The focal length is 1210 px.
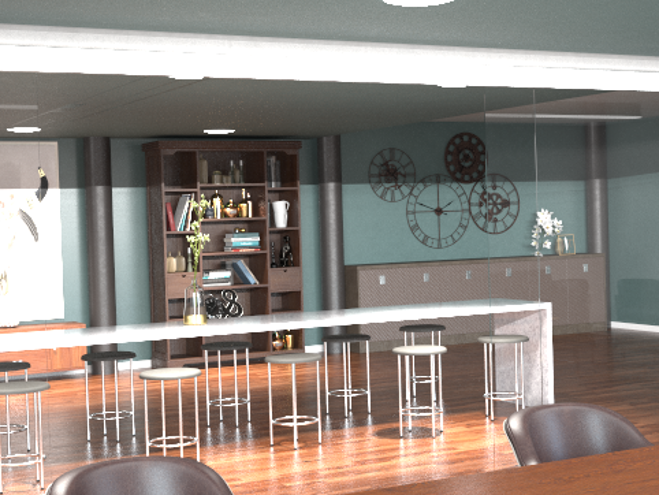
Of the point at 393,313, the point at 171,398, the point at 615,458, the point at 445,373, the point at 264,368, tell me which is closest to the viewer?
the point at 615,458

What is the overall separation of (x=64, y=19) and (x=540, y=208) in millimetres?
2408

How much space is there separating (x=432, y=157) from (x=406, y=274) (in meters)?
1.34

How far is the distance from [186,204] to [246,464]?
450cm

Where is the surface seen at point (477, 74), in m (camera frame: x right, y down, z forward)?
(0.68, -0.79, 5.49)

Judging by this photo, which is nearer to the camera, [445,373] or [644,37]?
[644,37]

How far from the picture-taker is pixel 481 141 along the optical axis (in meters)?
12.4

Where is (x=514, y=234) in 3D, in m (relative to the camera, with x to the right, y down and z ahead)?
(0.87, -0.06, 5.62)

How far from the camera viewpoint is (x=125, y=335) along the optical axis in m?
6.54

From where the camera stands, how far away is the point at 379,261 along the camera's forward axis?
39.2 ft

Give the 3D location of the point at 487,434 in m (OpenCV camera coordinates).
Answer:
(0.92, 1.09, 7.06)

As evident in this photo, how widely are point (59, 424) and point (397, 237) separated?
488 centimetres

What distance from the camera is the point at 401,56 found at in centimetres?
523

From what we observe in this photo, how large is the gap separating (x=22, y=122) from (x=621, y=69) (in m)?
2.83

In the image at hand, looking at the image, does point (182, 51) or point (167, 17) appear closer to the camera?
point (167, 17)

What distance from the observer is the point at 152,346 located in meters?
10.8

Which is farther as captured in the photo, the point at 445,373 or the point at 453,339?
the point at 453,339

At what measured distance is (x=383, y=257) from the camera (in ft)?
39.3

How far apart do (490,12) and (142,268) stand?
6.92 metres

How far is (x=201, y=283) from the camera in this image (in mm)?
10602

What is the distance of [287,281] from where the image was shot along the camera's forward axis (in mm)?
10967

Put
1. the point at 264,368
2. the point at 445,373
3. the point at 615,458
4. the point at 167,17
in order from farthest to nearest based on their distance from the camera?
the point at 264,368 > the point at 445,373 > the point at 167,17 > the point at 615,458

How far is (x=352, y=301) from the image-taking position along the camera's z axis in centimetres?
1151
